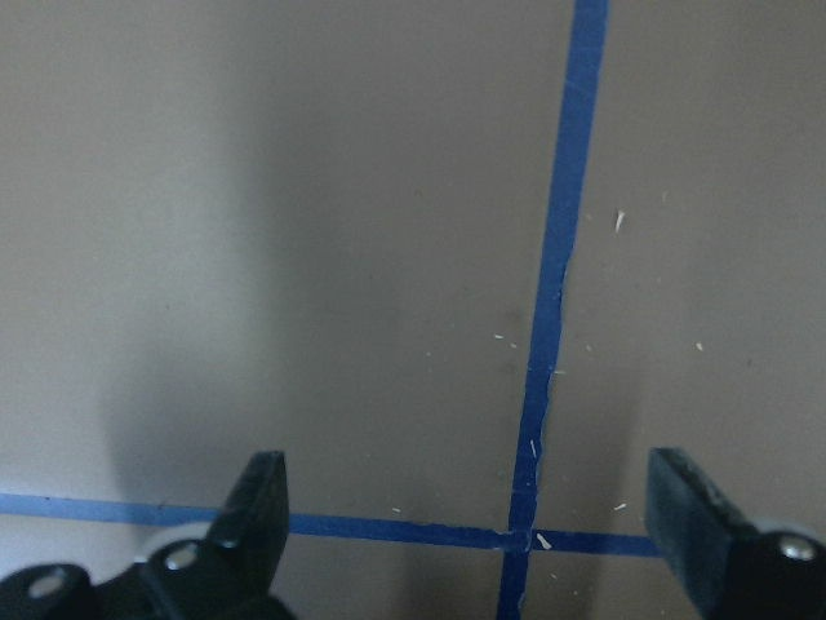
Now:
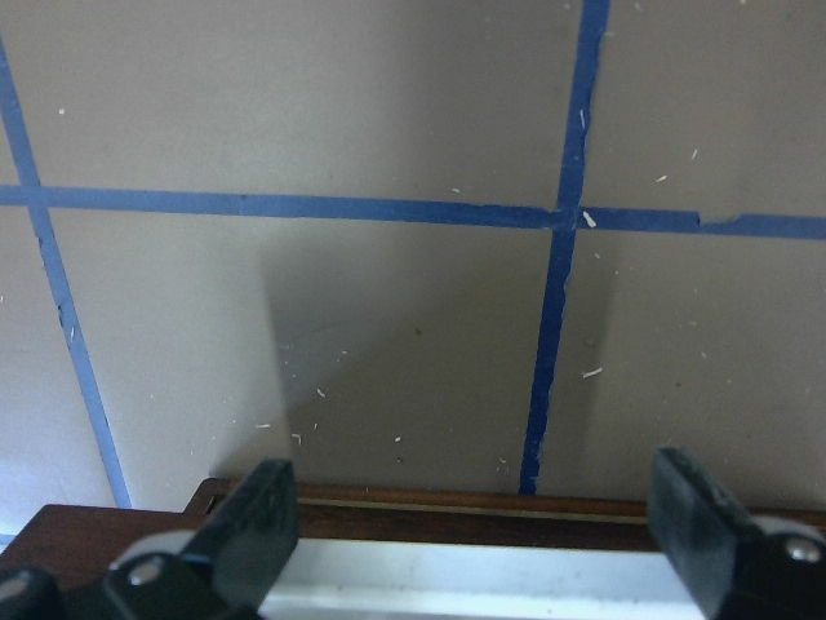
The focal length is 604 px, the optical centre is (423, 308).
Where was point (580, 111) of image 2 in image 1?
[530, 441]
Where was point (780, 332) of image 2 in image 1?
out of view
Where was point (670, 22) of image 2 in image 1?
[624, 364]
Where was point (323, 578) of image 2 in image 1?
out of view
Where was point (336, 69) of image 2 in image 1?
[263, 391]
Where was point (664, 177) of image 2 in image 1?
[623, 505]
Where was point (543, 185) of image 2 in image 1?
[493, 508]
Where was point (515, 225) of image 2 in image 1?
[463, 545]
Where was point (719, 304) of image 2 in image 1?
out of view
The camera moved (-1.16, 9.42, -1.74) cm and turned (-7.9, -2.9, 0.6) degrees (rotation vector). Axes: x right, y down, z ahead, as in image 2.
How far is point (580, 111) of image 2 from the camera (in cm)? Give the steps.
In image 1: (530, 441)
Lens distortion: small
Corrected for the turn = (530, 441) rotated by (7.9, 2.9, -0.6) degrees = (560, 355)
Disparity in y = 355 - 111 = 244 px
Pixels from centre = 355 - 308 = 47 px
Depth = (focal length * move down - pixels from centre * move ahead) / disparity = (604 * 9.42 - 47 * (-1.74)) / 244 = (5689.68 - (-81.78)) / 244 = 5771.46 / 244 = 23.7 cm
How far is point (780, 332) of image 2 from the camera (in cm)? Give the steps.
In image 1: out of view, so can't triangulate
Depth by eye ~ 27.1 cm
